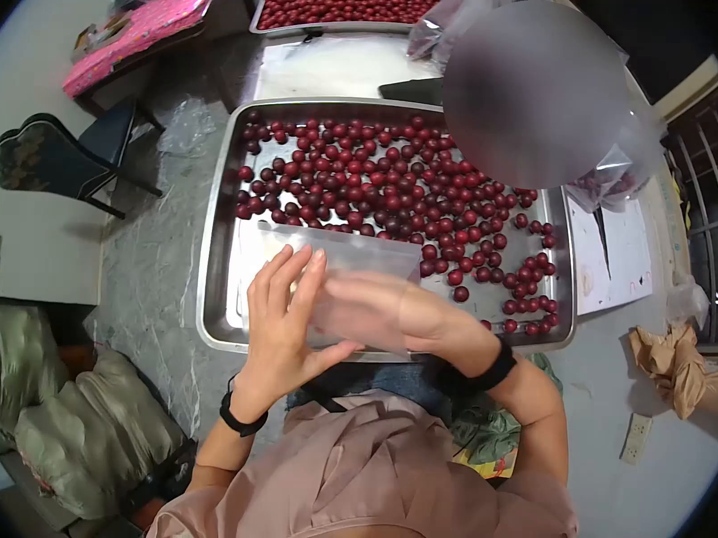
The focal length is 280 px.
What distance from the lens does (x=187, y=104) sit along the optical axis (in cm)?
123.1

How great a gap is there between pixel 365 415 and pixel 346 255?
0.803 feet

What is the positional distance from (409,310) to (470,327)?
6.6cm

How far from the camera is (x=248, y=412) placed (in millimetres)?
250

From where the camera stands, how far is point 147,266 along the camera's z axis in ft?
3.816

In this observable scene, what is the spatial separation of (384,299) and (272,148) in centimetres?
33.9

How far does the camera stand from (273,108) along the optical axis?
38.7 cm

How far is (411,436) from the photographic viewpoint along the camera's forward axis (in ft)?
1.083

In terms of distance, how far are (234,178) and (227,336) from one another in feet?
0.778

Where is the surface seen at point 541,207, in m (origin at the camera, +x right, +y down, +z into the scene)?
(0.345, -0.113, 0.428)

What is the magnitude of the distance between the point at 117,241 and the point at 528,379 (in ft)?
6.208

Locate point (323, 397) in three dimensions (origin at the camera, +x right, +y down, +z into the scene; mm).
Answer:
(-65, 244, 483)

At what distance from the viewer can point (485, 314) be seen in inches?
15.40

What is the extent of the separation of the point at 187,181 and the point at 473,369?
5.433ft

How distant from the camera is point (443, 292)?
0.399 meters

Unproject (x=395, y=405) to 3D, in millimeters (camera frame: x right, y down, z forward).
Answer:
(69, 254, 470)

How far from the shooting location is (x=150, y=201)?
47.81 inches

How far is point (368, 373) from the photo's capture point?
590 mm
